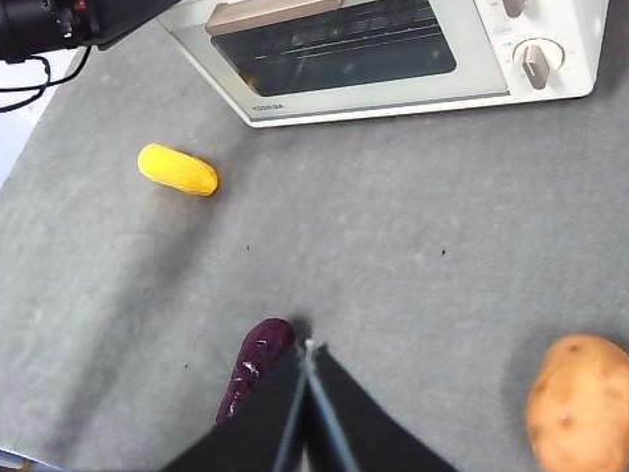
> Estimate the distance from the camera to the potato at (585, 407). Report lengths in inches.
Roughly 13.7 inches.
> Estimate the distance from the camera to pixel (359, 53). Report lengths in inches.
Roughly 20.7 inches.
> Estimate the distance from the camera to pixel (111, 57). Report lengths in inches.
Roughly 39.6 inches.
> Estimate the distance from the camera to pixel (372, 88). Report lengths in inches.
Roughly 22.1 inches.
